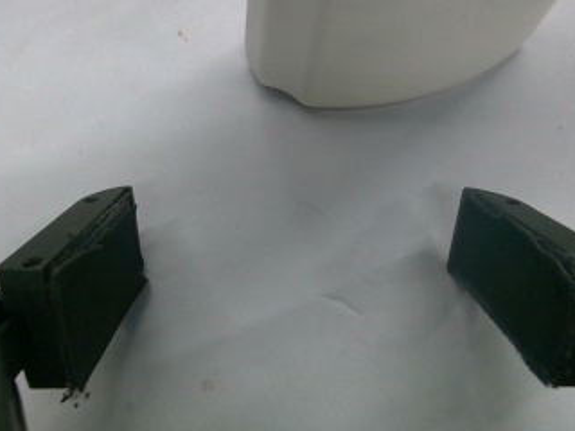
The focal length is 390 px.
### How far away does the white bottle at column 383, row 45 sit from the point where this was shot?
10.1 cm

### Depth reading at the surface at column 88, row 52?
12.7 cm

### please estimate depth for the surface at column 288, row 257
10.0 cm

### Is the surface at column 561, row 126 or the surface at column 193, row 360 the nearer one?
the surface at column 193, row 360

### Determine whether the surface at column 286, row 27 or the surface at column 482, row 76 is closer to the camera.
the surface at column 286, row 27

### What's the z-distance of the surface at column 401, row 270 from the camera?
10.1 cm

